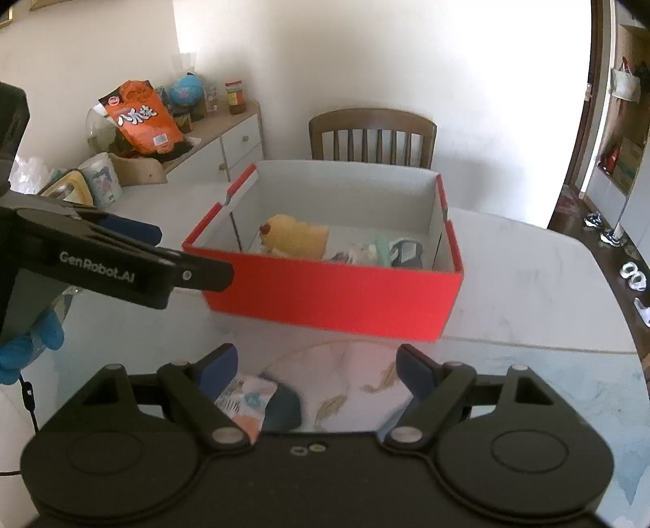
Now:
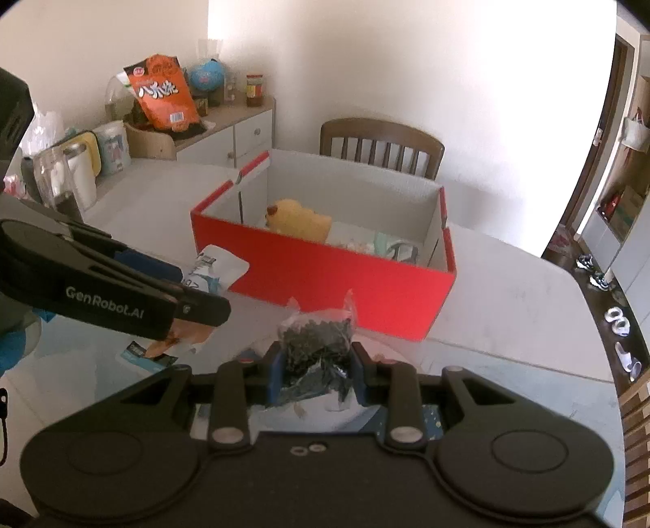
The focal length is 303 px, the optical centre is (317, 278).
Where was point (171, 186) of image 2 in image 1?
[165, 211]
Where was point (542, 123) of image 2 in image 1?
[531, 87]
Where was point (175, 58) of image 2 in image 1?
[147, 81]
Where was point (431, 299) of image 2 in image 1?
[441, 301]
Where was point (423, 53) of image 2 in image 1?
[400, 33]
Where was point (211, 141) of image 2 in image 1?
[199, 157]
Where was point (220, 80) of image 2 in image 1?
[200, 93]
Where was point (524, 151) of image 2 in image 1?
[517, 118]
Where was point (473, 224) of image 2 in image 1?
[476, 201]
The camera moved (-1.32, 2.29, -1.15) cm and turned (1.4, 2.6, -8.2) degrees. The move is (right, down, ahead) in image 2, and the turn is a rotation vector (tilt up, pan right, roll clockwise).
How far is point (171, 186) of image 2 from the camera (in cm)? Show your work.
Same point in image 1: (165, 211)
Lens distortion: too large to triangulate
Estimated depth ≈ 56.7 cm
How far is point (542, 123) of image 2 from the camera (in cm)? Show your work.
Same point in image 1: (531, 87)
Lens distortion: too large to triangulate
Estimated depth ≈ 77.4 cm
